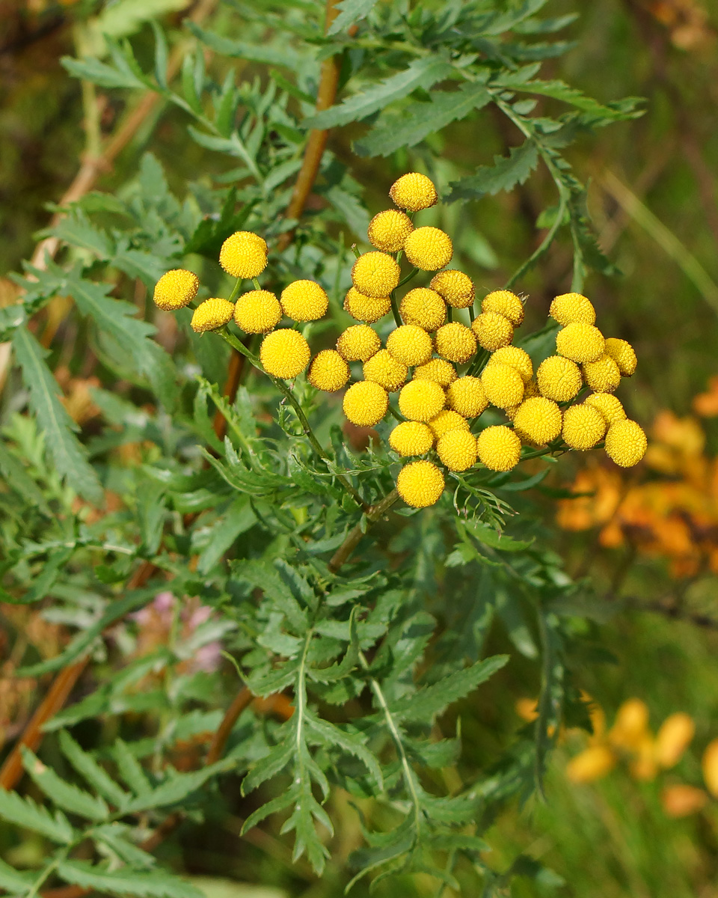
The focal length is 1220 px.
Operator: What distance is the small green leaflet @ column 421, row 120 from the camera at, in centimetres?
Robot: Around 26.1 cm
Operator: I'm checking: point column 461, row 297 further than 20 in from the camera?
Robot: No
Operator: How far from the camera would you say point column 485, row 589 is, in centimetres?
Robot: Around 30.0 cm
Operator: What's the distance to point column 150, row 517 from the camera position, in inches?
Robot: Around 11.2 in
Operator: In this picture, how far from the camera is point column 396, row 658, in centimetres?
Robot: Around 26.6 cm
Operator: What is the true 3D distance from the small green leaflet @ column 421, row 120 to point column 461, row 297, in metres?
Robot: Around 0.055 m
